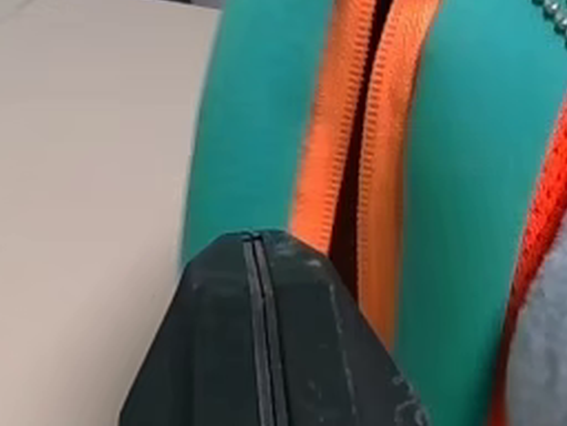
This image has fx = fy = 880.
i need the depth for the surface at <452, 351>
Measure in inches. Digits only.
6.7

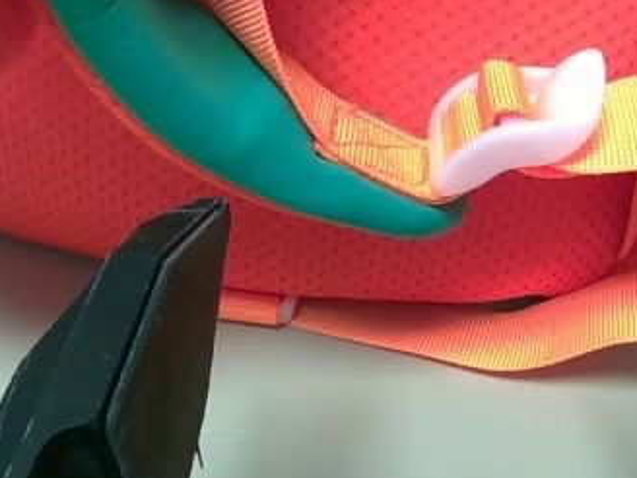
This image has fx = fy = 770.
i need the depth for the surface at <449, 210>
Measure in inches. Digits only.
6.0

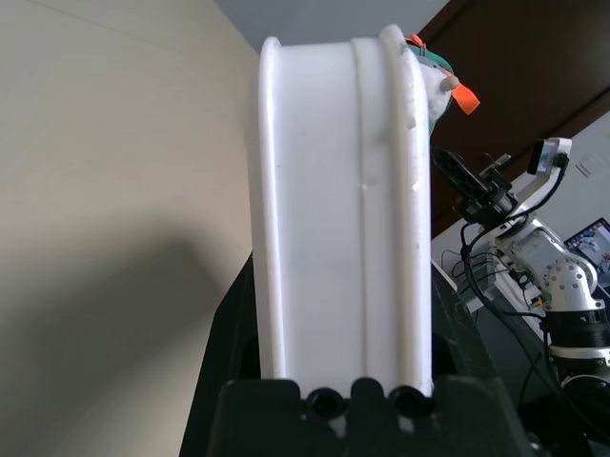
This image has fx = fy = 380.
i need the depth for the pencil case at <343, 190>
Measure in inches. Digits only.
2.5

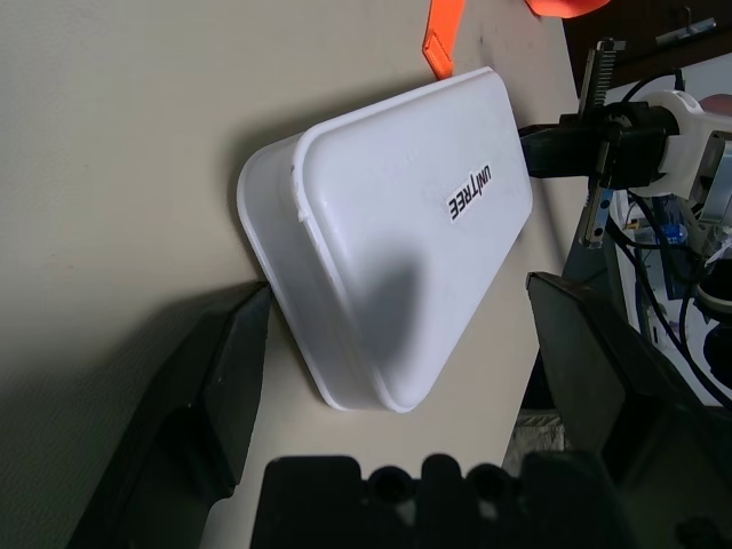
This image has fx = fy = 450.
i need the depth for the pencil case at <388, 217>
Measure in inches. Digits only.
5.1

